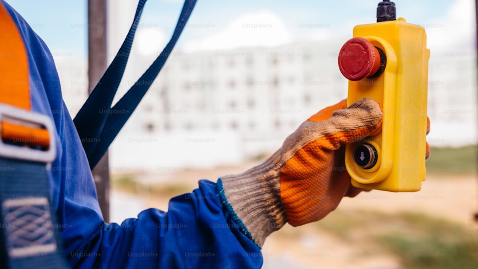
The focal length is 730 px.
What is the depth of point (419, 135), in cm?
74.9
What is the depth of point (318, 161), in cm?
74.1
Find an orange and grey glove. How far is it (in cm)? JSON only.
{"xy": [301, 172], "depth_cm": 74.2}
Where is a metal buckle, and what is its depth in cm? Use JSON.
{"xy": [13, 150], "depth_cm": 56.1}
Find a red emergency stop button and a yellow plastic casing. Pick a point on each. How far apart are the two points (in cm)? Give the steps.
Red emergency stop button: pixel (359, 59), depth ≈ 73.3 cm
Yellow plastic casing: pixel (396, 107), depth ≈ 73.9 cm
Offset in the image plane ≈ 6.2 cm
Depth offset = 73.9 - 73.3 = 0.6 cm
Straight-line distance = √(offset in the image plane² + depth offset²) = √(6.2² + 0.6²) = 6.2 cm
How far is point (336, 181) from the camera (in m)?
0.790
